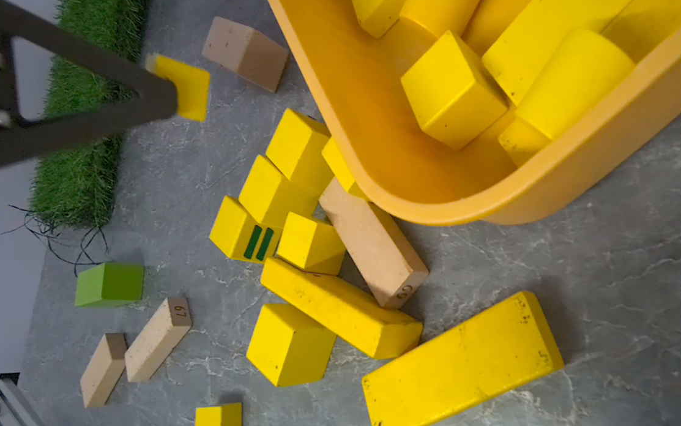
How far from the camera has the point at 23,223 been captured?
683mm

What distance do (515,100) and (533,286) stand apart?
7.1 cm

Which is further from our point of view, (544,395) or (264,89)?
(264,89)

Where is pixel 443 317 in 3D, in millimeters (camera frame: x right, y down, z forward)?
(49, 46, 184)

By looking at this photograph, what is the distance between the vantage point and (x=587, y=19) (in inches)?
5.52

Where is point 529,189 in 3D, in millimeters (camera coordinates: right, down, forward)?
(50, -6, 101)

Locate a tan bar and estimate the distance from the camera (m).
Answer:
[375, 245], 0.204 m

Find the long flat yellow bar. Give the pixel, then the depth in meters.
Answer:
(460,365), 0.157 meters

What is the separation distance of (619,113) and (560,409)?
10.7 cm

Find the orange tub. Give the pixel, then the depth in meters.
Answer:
[291, 2], 0.207 meters

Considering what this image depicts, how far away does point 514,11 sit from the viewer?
181 mm

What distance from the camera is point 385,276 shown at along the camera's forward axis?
7.71 inches

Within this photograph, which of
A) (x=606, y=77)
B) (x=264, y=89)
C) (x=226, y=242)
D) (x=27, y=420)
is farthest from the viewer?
(x=27, y=420)

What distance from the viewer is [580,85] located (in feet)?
0.366

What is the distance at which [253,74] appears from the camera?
0.305 m

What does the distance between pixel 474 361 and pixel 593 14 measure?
0.427ft

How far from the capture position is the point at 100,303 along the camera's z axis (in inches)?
16.42

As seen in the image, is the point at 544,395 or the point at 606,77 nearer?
the point at 606,77

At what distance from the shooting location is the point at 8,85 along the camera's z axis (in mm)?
182

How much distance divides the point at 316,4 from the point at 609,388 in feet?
0.695
